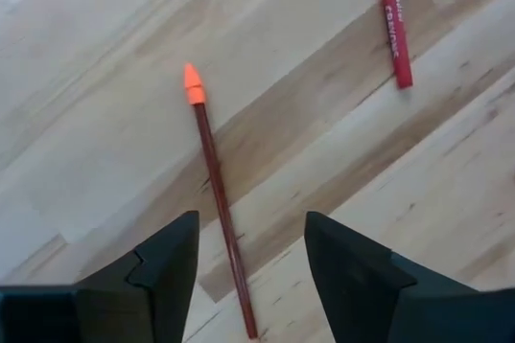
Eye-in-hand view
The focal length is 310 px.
(1) Which way must you shift to be aligned with the red crayon at 397,40: left or right?
Solution: right
(2) Which way must you shift to be aligned with the red-brown pencil at 220,205: left or right?
Solution: left
(3) what's the forward distance to the red-brown pencil at 220,205 from the fingertips along the approach axis
In centimeters, please. Just the number.
Solution: 8.2
(4) Forward gap along the gripper's axis between gripper tips and the red crayon at 397,40 (centimeters)? Just the number.
Solution: 11.2
